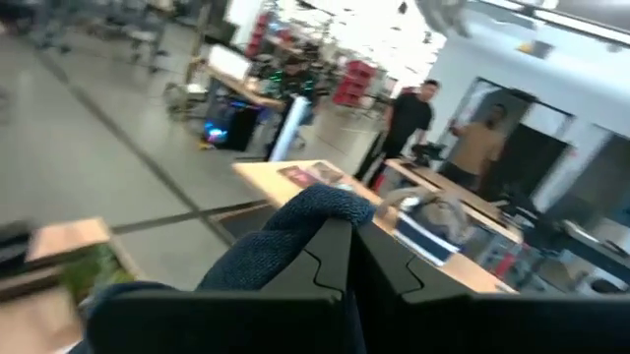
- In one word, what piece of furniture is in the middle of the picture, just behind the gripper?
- Table
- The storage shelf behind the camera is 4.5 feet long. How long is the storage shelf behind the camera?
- The storage shelf is 4.5 feet long.
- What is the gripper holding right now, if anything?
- It is holding a piece of dark blue cloth.
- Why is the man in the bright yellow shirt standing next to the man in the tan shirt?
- The man beside the one in tan is wearing black, not bright yellow, and the photo doesn't show why he is there.
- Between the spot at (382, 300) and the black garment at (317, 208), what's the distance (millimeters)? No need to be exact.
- Around 39 millimetres.
